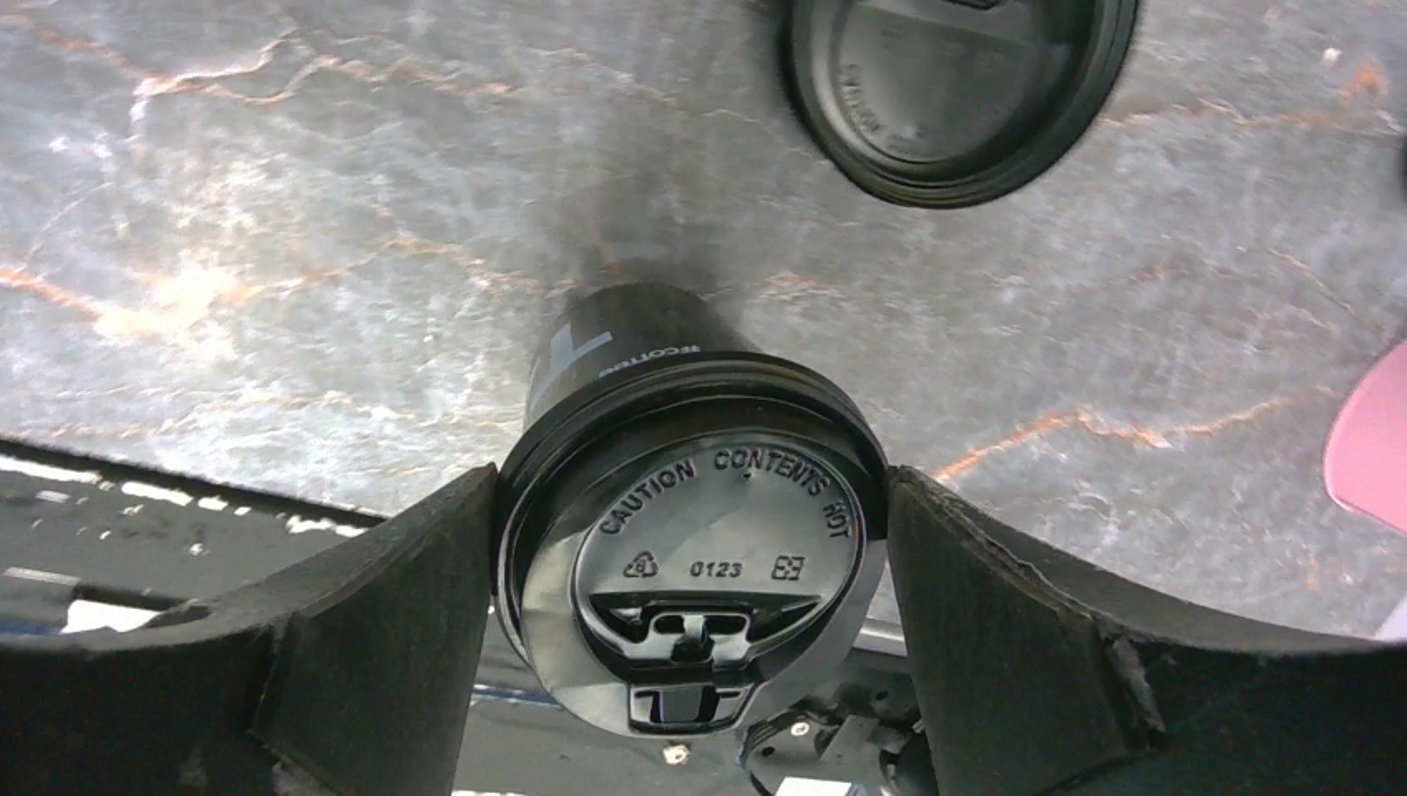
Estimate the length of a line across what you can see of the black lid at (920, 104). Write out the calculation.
Physical size ≈ 8.5 cm
Endpoints: (797, 104), (1104, 104)
Size in the image = 1104 - 797 = 307 px
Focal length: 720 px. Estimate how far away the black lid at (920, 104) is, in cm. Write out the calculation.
Distance from the camera = focal length · physical size / size in the image = 720 · 8.5 / 307 = 19.9 cm
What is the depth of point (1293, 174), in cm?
26.9
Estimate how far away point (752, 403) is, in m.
0.137
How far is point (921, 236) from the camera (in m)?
0.244
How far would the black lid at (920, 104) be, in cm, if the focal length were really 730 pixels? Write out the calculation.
Distance from the camera = focal length · physical size / size in the image = 730 · 8.5 / 307 = 20.2 cm
